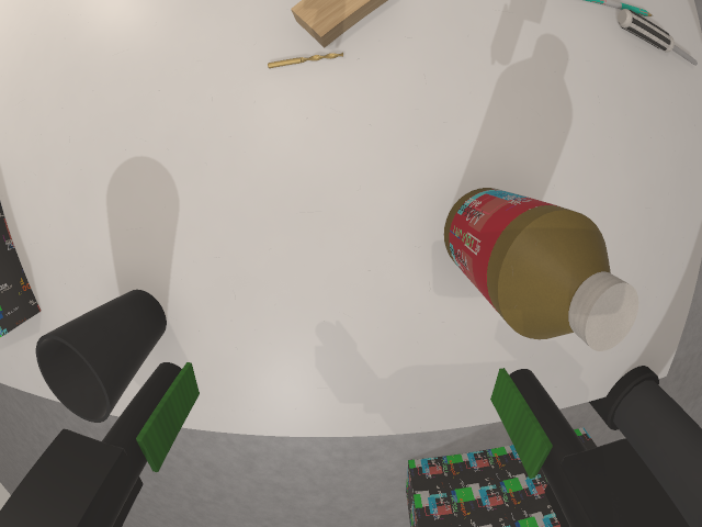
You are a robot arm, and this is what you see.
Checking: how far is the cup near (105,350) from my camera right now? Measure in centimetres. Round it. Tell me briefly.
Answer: Approximately 18 cm.
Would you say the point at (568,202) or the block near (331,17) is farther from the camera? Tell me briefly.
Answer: The point at (568,202), I'd say.
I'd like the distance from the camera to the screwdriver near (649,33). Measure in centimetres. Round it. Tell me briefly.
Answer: Its depth is about 17 cm.
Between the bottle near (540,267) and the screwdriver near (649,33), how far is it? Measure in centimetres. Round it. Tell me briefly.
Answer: The distance is about 29 cm.
